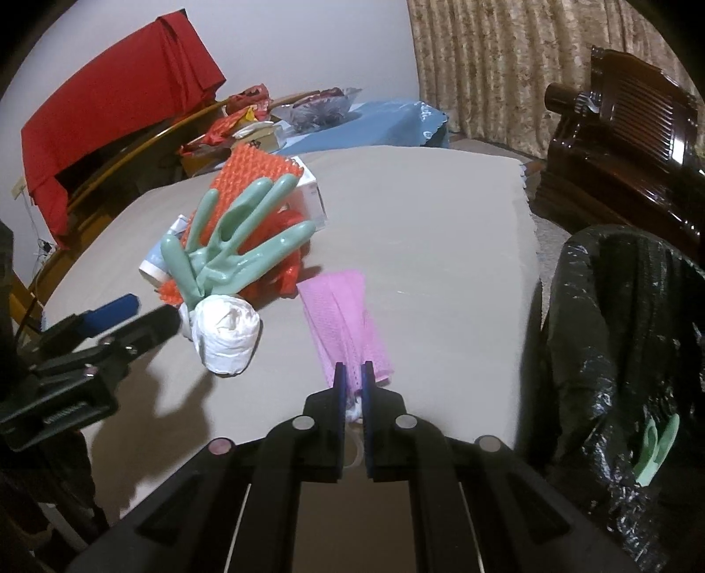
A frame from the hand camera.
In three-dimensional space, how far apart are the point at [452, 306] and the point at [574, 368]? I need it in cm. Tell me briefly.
Around 10.0 cm, point to point.
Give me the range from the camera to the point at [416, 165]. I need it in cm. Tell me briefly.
Its depth is about 33.7 cm.
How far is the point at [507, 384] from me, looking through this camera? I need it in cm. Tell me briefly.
Depth: 13.5 cm.
